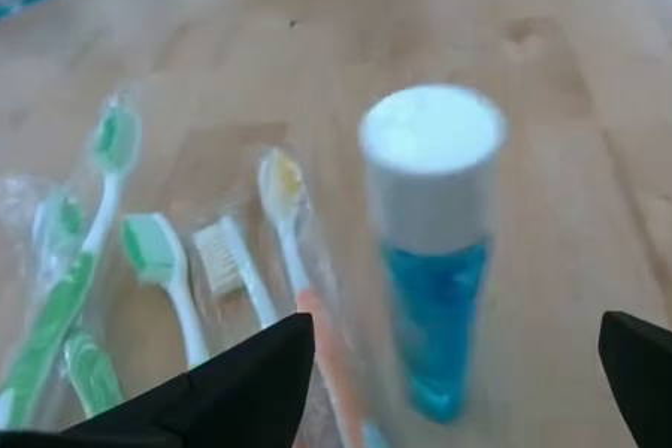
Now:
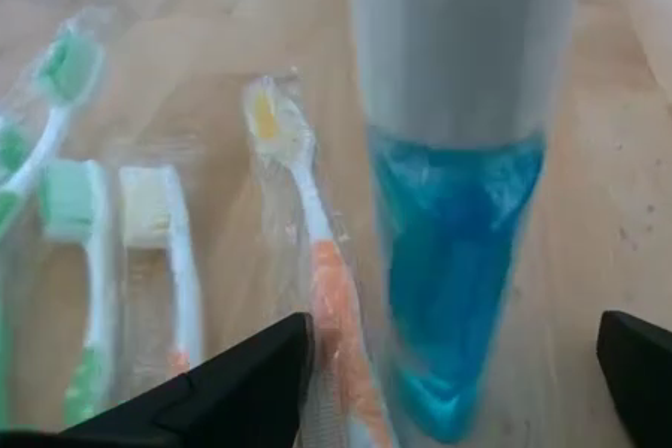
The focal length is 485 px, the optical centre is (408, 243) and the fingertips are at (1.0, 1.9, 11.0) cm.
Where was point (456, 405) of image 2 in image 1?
[448, 398]
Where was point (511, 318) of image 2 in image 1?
[488, 323]
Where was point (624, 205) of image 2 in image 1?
[567, 220]
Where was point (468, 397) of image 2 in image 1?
[457, 393]
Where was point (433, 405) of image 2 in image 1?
[431, 396]
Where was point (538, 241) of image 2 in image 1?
[503, 257]
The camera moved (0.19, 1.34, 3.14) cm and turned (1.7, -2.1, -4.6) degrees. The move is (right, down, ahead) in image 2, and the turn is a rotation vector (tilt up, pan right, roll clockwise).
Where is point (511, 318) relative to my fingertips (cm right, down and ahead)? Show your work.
In image 1: (488, 323)
Lens distortion: small
Corrected for the turn = (488, 323) rotated by (-1.7, 2.1, 4.6) degrees = (500, 345)
Shift in y = 345 - 318 = 27 px
Pixels from centre = 345 - 243 = 102 px
Depth = (focal length × move down - pixels from centre × move ahead) / shift = (485 × 1.34 - 102 × 3.14) / 27 = (649.9 - 320.28) / 27 = 329.62 / 27 = 12.2 cm
Right of the camera = (x - centre x) × depth / focal length = (511 - 408) × 12.2 / 485 = 2.6 cm
Down from the camera = (y - centre y) × depth / focal length = (318 - 243) × 12.2 / 485 = 1.9 cm
Offset = (right, down, depth) - fingertips = (2.6, 1.9, 12.2) - (1.0, 1.9, 11.0) = (1.6, 0.0, 1.2) cm
Would the fingertips close on that exact spot? maybe
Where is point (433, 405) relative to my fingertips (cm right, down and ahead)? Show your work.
In image 1: (431, 396)
Lens distortion: small
Corrected for the turn = (431, 396) rotated by (-1.7, 2.1, 4.6) degrees = (436, 414)
Shift in y = 414 - 405 = 9 px, too small to triangulate
Depth by eye ≈ 9.1 cm
Right of the camera = (x - centre x) × depth / focal length = (433 - 408) × 9.1 / 485 = 0.5 cm
Down from the camera = (y - centre y) × depth / focal length = (405 - 243) × 9.1 / 485 = 3.0 cm
Offset = (right, down, depth) - fingertips = (0.5, 3.0, 9.1) - (1.0, 1.9, 11.0) = (-0.5, 1.1, -1.9) cm
Would the fingertips close on that exact spot? yes
